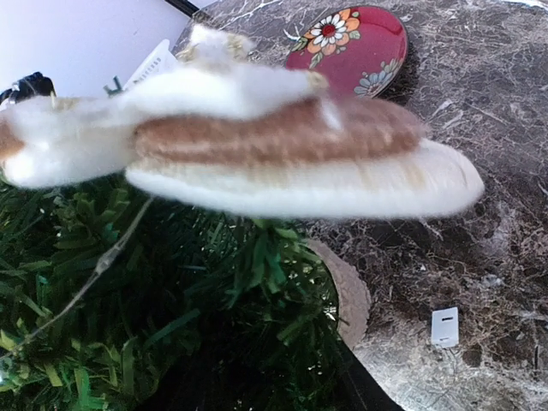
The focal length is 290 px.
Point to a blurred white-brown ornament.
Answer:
(283, 162)

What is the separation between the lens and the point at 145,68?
0.486m

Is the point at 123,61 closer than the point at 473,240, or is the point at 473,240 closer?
the point at 473,240

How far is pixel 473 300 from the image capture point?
16.5 cm

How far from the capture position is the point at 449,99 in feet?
0.690

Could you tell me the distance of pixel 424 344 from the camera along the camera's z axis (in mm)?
179

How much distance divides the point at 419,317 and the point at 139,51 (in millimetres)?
868

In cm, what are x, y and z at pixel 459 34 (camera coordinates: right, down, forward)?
(19.0, -16.8, 21.0)

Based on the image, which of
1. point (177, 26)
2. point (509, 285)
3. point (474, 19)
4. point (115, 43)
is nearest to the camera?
point (509, 285)

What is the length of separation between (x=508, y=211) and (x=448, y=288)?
72 millimetres

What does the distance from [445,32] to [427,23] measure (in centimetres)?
2.5

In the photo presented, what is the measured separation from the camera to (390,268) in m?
0.215

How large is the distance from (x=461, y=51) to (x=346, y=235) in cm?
20.9

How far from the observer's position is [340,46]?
299mm

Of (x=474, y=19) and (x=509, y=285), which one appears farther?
(x=474, y=19)

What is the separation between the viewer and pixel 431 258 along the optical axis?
195 millimetres

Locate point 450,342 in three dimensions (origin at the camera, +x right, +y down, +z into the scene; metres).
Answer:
(0.133, 0.099, 0.167)

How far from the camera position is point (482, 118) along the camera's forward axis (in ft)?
0.616
